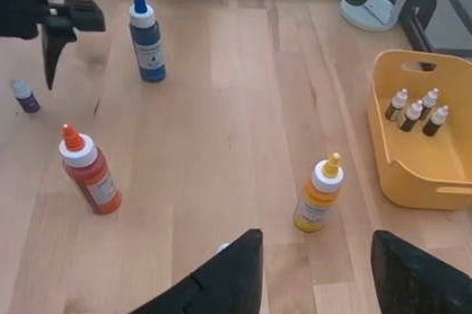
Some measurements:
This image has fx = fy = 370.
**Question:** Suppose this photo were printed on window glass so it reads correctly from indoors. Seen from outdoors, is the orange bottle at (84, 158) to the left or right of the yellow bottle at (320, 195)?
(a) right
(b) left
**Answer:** (a) right

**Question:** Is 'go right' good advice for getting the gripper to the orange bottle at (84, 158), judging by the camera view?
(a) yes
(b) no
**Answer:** (b) no

